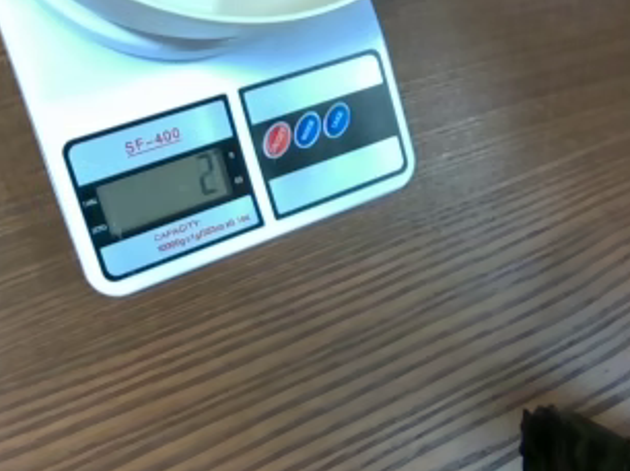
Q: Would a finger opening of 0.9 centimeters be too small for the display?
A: yes
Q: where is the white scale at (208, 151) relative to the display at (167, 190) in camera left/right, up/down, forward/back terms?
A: 1.6 centimeters to the right, 1.5 centimeters up, 0.5 centimeters forward
